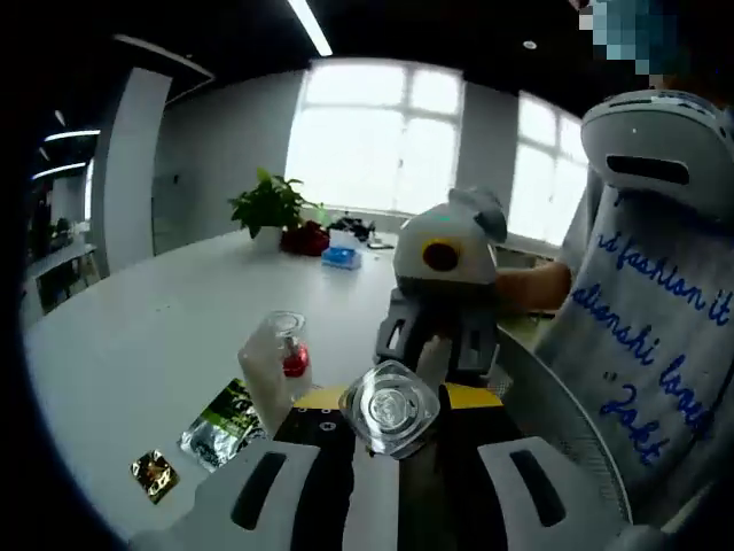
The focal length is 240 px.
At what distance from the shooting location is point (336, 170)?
2166 mm

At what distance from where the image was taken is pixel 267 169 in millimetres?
2058

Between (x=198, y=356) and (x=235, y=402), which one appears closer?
(x=235, y=402)

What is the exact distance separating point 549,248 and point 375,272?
2262 mm

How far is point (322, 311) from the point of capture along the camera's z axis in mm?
563

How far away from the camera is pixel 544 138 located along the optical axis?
1.913 m

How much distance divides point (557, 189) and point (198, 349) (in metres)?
3.074

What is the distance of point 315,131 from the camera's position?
2023mm

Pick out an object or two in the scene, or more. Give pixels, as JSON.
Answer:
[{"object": "clear faceted cap", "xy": [391, 409]}]

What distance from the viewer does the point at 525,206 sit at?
7.203ft

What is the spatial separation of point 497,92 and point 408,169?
4.522 feet

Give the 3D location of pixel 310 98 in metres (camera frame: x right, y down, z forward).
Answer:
(-0.837, -1.927, 1.890)

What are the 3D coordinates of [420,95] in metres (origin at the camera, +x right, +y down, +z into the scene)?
(0.299, -1.873, 1.892)

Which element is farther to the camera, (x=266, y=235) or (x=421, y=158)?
(x=421, y=158)

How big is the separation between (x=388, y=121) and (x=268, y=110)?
50.62 inches

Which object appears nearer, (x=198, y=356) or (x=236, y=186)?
(x=198, y=356)

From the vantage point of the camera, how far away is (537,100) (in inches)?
68.94

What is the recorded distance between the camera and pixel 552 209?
7.156 feet
